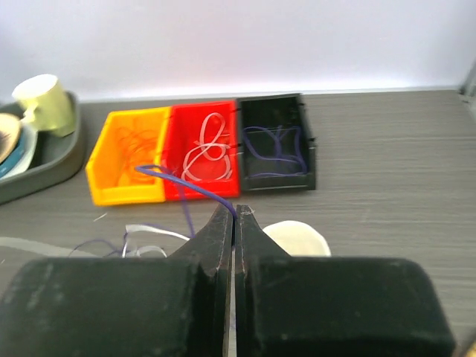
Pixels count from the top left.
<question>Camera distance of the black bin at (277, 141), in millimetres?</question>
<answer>The depth is 544 mm.</answer>
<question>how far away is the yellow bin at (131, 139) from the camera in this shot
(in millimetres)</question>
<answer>Roughly 579 mm.</answer>
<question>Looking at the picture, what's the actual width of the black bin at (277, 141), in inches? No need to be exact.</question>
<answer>The black bin at (277, 141): about 5 in.</answer>
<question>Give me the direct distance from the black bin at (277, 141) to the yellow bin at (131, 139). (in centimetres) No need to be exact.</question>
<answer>It comes to 29 cm.</answer>
